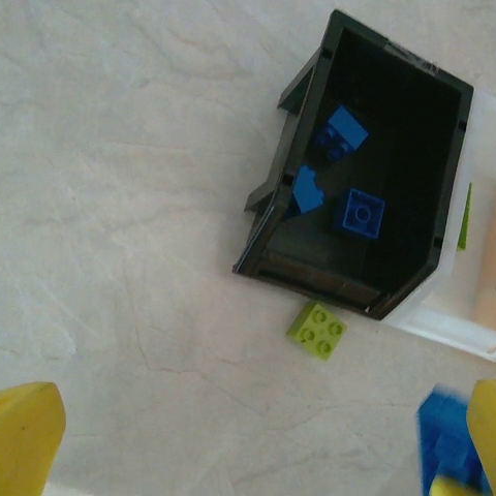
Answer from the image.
Operator: For a two-finger grasp, how wide is the small lime brick at (316, 330)? No need to be exact.
Robot: To grasp the small lime brick at (316, 330), the gripper must open about 0.04 metres.
Operator: I want to know how far the blue brick at (361, 211) is from the small lime brick at (316, 330). No need to be exact.
Robot: From the blue brick at (361, 211) to the small lime brick at (316, 330) it is 0.10 metres.
Operator: How far is the small lime brick at (316, 330) from where the picture was taken? No need to be exact.
Robot: The picture puts the small lime brick at (316, 330) at a depth of 0.30 metres.
